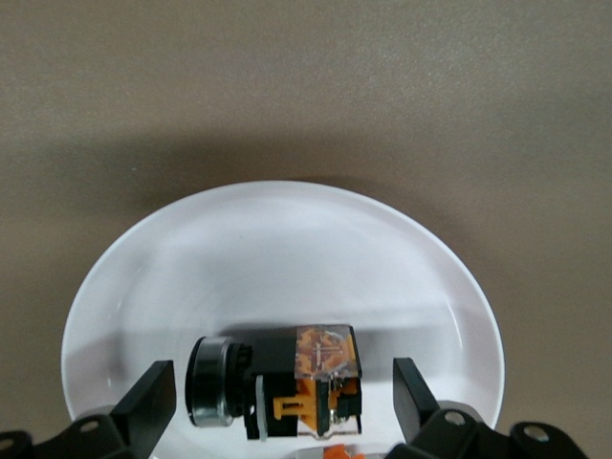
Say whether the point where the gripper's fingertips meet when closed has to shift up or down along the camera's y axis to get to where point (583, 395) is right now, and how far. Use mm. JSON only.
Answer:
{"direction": "down", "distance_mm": 19}

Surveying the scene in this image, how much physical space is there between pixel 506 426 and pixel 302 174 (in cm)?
16.0

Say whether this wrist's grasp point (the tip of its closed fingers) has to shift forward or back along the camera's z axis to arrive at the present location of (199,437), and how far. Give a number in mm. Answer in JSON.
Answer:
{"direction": "forward", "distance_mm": 19}

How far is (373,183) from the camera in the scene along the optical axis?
0.150 metres

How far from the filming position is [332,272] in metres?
0.156

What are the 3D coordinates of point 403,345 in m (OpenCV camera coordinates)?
(0.043, 0.052, 0.166)

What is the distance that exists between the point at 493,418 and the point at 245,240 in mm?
128

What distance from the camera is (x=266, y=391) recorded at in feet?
0.445

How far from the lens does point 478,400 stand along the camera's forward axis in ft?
0.532

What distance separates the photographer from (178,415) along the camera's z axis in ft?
0.589

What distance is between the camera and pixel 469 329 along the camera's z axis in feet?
0.512

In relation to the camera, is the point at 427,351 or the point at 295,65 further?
the point at 427,351

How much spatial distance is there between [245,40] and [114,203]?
0.085 meters

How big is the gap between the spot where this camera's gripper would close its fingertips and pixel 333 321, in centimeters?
2.9

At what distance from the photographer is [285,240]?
0.498 ft

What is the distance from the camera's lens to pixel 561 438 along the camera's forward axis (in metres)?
0.093

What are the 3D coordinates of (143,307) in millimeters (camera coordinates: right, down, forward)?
(-73, 34, 163)

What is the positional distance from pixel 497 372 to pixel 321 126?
0.122m

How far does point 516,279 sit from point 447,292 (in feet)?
0.113

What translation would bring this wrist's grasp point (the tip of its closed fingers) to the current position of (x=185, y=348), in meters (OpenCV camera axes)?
(-0.045, -0.006, 0.005)

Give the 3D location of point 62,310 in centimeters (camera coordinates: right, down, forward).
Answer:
(-11.3, 3.7, 16.9)

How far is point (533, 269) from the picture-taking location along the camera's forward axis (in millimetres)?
159

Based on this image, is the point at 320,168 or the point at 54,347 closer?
the point at 320,168

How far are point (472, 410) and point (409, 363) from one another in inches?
1.99

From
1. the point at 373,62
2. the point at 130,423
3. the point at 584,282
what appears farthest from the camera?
the point at 584,282

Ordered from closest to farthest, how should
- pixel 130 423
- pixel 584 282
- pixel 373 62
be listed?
pixel 130 423, pixel 373 62, pixel 584 282

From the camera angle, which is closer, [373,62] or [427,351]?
[373,62]
